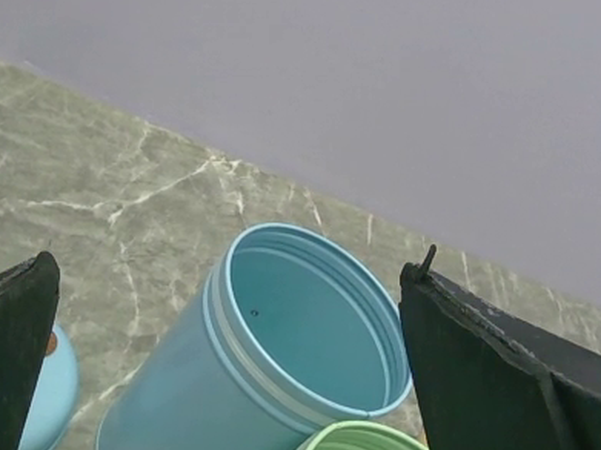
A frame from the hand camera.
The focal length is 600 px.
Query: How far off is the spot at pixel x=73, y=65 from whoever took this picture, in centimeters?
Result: 54.4 centimeters
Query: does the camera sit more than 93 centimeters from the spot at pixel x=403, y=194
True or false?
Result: False
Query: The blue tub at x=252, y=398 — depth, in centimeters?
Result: 25.0 centimeters
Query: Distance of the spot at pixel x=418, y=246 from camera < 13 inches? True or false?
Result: False
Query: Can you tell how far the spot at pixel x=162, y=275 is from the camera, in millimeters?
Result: 459 millimeters
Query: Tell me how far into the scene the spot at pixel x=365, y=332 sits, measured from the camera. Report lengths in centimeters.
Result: 32.9 centimeters
